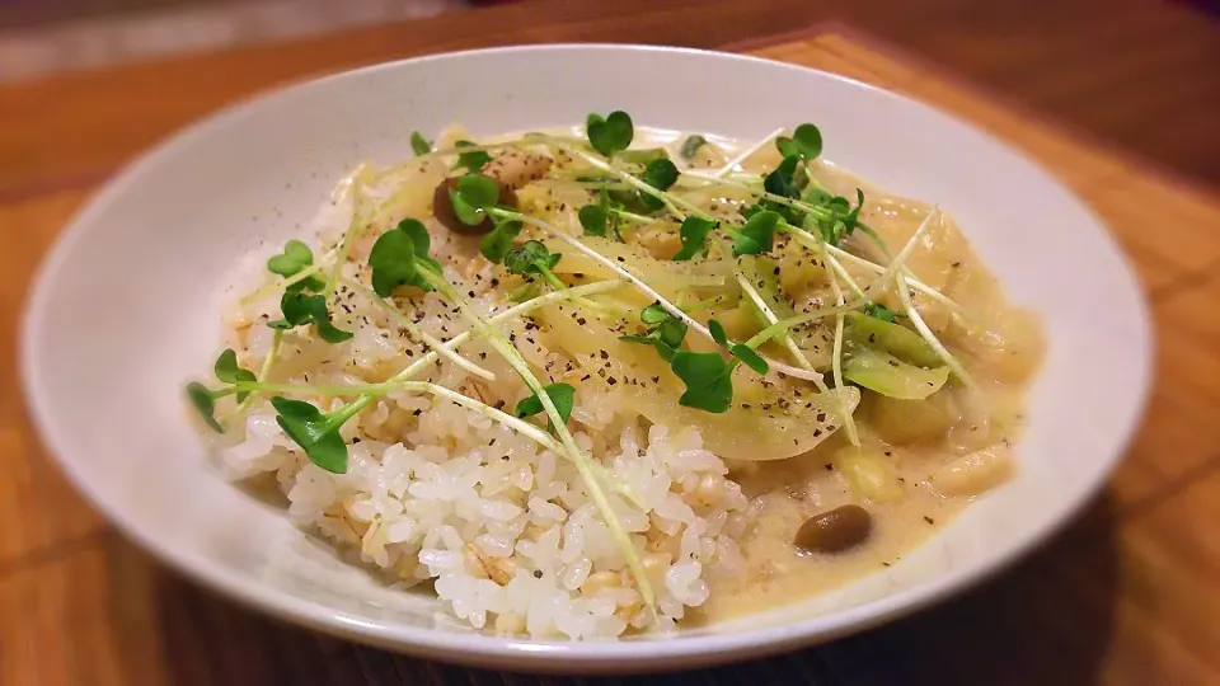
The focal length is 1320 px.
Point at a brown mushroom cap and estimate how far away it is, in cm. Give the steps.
Pixel: (451, 216)
Edge pixels: (432, 208), (516, 206)
Size in the image = sqrt((516 - 432)**2 + (208 - 206)**2) = 84 px
Real size ~ 1.9 cm
Distance = focal length * real size / size in the image = 1320 * 1.9 / 84 = 29.9 cm
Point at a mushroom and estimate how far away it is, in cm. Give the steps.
Pixel: (835, 530)
Edge pixels: (793, 541), (872, 518)
Size in the image = sqrt((872 - 793)**2 + (541 - 518)**2) = 82 px
Real size ~ 1.5 cm
Distance = focal length * real size / size in the image = 1320 * 1.5 / 82 = 24.1 cm
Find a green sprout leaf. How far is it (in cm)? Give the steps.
Pixel: (308, 315)
Edge pixels: (280, 302), (351, 336)
Size in the image = sqrt((351 - 280)**2 + (336 - 302)**2) = 79 px
Real size ~ 1.5 cm
Distance = focal length * real size / size in the image = 1320 * 1.5 / 79 = 25.1 cm
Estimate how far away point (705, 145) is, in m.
0.34
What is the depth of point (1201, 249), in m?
0.33
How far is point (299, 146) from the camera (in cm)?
31.9
